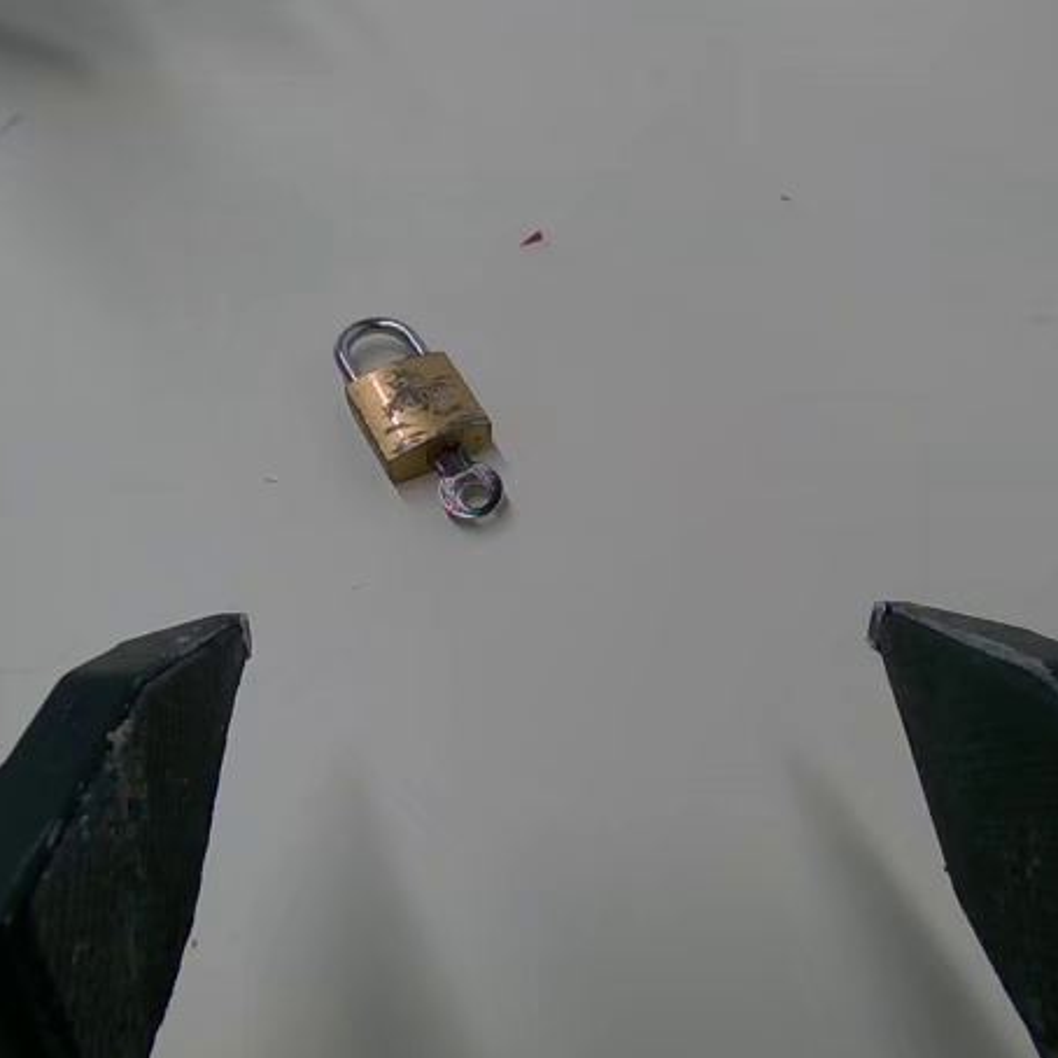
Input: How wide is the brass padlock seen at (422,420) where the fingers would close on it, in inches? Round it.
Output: Approximately 1 inch.
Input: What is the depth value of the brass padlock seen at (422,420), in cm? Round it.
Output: Approximately 18 centimeters.
